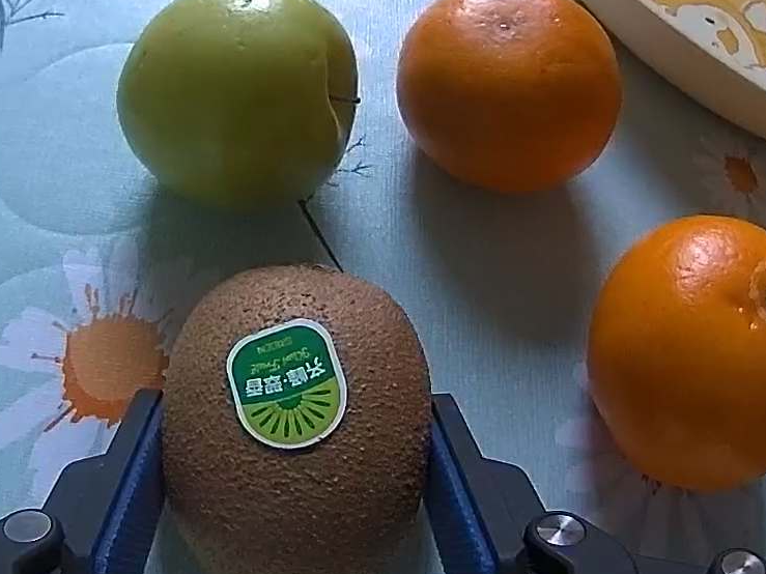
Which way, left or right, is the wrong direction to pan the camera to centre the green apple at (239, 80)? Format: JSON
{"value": "right"}
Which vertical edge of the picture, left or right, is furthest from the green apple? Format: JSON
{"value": "right"}
